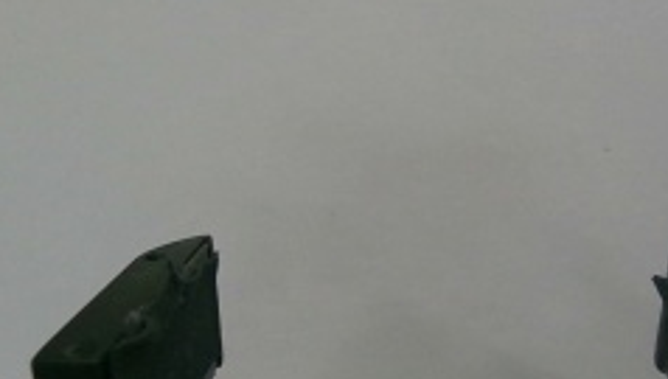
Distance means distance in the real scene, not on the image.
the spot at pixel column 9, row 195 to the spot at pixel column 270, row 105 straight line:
72 millimetres
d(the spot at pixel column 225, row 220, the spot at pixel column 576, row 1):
130 millimetres
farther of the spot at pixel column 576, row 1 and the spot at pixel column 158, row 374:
The spot at pixel column 576, row 1
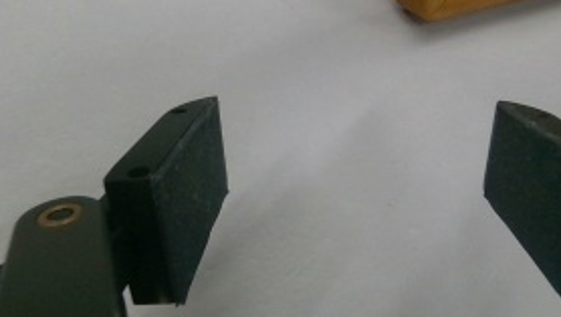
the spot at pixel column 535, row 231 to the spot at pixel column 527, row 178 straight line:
11 millimetres
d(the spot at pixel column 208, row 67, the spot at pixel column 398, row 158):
71 millimetres
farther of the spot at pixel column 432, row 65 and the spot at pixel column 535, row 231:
The spot at pixel column 432, row 65
